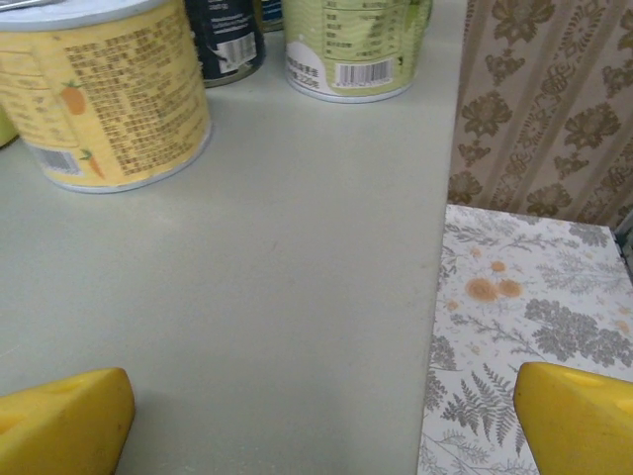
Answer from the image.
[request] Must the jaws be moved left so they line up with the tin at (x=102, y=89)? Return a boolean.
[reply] true
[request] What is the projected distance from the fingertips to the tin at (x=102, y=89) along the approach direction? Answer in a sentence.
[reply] The forward distance from the fingertips along the gripper's pointing direction to the tin at (x=102, y=89) is 66 mm.
